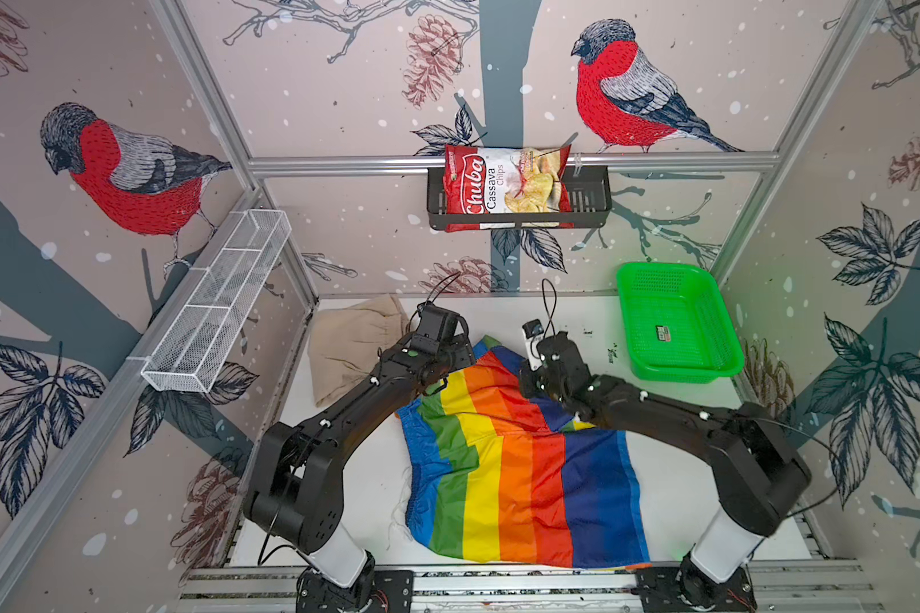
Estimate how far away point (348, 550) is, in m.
0.603
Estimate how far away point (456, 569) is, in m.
0.773
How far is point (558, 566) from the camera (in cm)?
77.0
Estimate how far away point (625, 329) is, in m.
1.043
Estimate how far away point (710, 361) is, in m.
1.077
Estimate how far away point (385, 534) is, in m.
0.808
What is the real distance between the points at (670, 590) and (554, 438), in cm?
34.0
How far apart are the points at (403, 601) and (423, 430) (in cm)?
31.8
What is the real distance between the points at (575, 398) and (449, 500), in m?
0.351
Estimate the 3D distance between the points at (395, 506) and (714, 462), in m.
0.623
